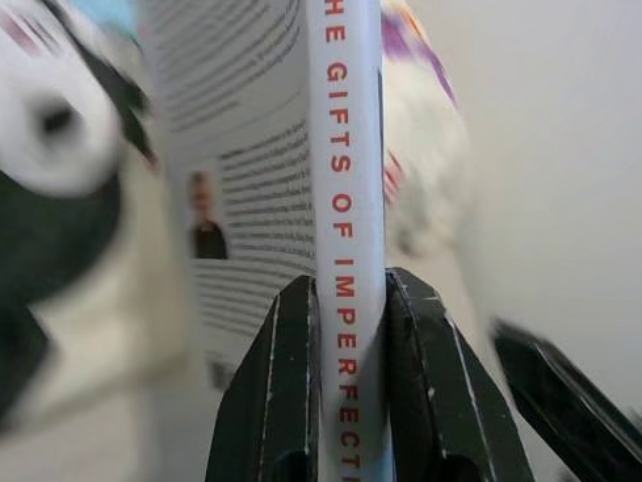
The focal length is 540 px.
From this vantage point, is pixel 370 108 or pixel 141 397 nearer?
pixel 370 108

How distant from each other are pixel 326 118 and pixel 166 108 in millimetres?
126

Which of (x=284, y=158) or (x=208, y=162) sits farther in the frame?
(x=208, y=162)

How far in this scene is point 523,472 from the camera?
66 millimetres

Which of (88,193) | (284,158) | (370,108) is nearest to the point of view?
(370,108)

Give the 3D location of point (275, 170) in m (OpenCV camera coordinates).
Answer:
(-0.012, -0.019, 0.142)

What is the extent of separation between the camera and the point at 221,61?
0.159m

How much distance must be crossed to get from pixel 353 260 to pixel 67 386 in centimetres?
14.4

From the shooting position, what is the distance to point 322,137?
94mm

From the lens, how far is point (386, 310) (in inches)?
3.80

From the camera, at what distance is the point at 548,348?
0.702 feet

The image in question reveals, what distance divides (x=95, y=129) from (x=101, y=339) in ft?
0.273

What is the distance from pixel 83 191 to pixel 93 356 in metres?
0.064

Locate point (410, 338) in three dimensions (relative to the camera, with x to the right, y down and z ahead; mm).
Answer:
(14, 15, 85)

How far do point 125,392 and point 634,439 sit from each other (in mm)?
187

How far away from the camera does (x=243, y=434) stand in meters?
0.071

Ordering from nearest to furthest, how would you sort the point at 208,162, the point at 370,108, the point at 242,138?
the point at 370,108, the point at 242,138, the point at 208,162

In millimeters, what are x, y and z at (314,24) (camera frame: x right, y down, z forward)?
(-1, -37, 93)

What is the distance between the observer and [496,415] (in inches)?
2.86

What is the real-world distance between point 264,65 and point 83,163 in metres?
0.107

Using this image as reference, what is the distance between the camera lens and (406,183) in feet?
1.425

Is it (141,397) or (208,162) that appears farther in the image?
(141,397)

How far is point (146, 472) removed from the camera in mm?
203
